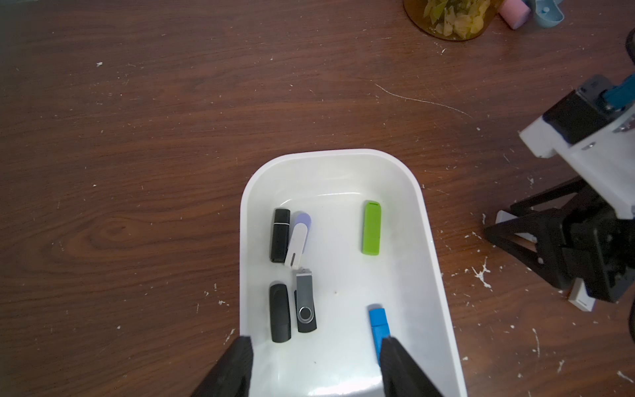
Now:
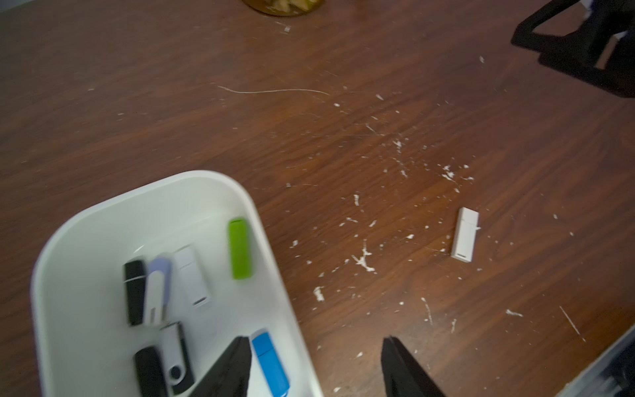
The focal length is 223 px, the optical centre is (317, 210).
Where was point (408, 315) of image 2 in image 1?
[517, 340]
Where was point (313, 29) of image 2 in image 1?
[465, 55]
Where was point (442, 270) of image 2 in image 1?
[557, 310]
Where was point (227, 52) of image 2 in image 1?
[385, 57]
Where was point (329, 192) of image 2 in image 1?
[459, 204]
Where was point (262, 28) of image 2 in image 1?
[419, 43]
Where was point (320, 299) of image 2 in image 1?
hidden
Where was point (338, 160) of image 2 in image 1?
[471, 178]
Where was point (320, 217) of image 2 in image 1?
[447, 223]
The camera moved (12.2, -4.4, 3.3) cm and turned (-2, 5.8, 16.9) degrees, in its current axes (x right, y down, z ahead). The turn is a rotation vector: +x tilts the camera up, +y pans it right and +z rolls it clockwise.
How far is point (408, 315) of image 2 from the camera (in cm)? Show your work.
Match in image 1: (517, 340)
Lens distortion: small, but non-square pixels can throw off triangulation
Estimated depth ≈ 23.0 cm
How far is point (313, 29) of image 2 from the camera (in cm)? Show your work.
Match in image 1: (465, 55)
Lens distortion: small, but non-square pixels can throw off triangulation
Estimated depth ≈ 31.8 cm
